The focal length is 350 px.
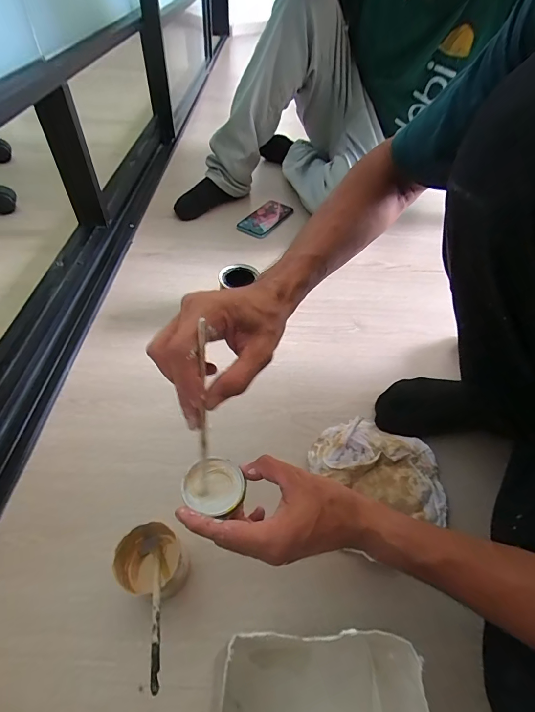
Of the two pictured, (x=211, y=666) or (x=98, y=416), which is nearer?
(x=211, y=666)

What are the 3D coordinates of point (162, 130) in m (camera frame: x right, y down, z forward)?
(-0.320, -0.687, 1.053)

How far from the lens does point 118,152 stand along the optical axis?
42.40 inches

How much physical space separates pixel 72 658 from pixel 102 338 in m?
0.415

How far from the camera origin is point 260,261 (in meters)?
0.737

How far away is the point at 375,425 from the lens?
1.675 ft

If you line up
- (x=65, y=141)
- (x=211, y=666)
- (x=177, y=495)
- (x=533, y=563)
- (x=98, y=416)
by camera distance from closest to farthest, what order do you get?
(x=533, y=563) → (x=211, y=666) → (x=177, y=495) → (x=98, y=416) → (x=65, y=141)

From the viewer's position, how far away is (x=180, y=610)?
0.362m

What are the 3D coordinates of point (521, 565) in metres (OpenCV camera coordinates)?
(0.194, 0.160, 0.265)

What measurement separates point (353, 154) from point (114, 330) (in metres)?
0.635

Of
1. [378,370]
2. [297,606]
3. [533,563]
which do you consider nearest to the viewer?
[533,563]

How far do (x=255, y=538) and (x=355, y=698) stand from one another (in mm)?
204

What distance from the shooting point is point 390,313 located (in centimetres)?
67.1

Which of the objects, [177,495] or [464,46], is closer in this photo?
[177,495]

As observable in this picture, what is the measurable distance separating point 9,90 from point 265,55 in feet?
1.541

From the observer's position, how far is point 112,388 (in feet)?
1.717

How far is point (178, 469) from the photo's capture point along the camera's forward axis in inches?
17.87

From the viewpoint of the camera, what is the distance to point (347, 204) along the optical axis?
1.200 ft

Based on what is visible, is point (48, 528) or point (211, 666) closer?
point (211, 666)

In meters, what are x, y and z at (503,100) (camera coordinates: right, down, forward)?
(0.192, -0.208, 0.282)

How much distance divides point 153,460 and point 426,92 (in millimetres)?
899

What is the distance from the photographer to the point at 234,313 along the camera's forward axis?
0.889 ft

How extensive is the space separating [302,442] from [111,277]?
490 mm
